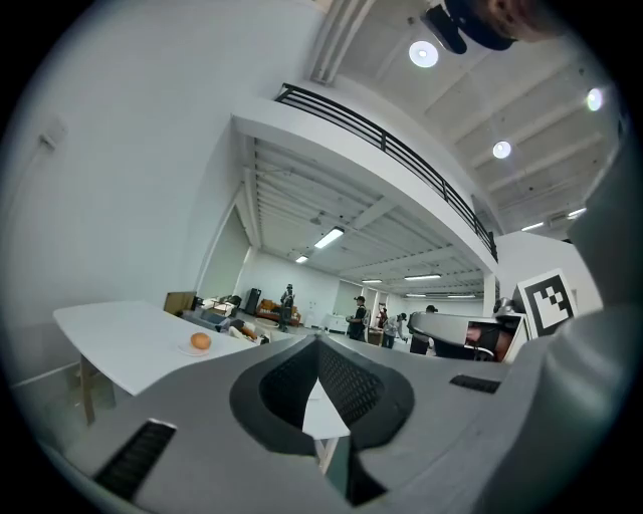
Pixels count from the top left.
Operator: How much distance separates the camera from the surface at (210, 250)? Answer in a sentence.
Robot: The depth of the surface at (210, 250) is 6 ft.
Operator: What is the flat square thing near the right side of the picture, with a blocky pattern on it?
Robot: A black-and-white square marker
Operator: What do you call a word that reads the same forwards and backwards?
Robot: It is called a palindrome.
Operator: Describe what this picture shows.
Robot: A fisheye view from a gripper shows a large white indoor space with tables, people standing in the background and a railed upper level.
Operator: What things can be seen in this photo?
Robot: There are white tables, a round orange item on a plate, several people, ceiling lights, a balcony railing and a black-and-white marker.
